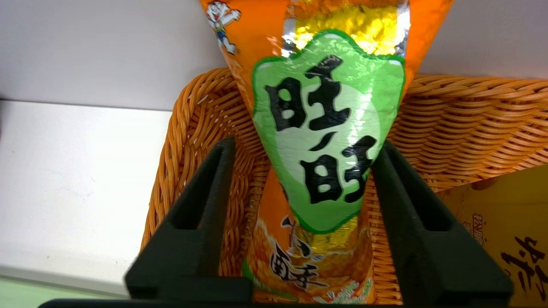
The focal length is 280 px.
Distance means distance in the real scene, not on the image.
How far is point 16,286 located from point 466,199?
353 millimetres

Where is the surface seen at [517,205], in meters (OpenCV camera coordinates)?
(0.089, 0.018, 0.101)

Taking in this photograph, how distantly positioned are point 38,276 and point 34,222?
0.051 metres

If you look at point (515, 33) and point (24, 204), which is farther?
point (24, 204)

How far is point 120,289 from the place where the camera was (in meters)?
0.232

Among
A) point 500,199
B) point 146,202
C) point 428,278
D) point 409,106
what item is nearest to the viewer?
point 428,278

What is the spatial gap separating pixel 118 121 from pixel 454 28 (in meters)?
0.289

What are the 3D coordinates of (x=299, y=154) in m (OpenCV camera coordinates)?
(0.007, 0.000, 0.085)

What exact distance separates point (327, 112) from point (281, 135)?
0.015 m

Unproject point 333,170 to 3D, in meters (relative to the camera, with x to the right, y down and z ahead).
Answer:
(0.018, 0.005, 0.086)

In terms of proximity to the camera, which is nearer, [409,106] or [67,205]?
[409,106]

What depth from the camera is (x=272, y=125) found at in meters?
0.083

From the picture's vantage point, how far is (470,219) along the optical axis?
12.8 cm

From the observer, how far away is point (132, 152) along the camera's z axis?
27.1cm

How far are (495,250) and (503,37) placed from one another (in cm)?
10.1

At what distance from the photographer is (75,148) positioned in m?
0.279

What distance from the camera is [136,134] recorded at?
0.275m

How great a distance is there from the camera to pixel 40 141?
28.6 cm

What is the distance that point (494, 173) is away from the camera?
0.211m

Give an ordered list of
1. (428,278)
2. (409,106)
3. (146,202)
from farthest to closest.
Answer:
1. (146,202)
2. (409,106)
3. (428,278)

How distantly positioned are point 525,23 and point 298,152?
127 mm

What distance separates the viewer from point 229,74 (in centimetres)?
17.4

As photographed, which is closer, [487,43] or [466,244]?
[466,244]
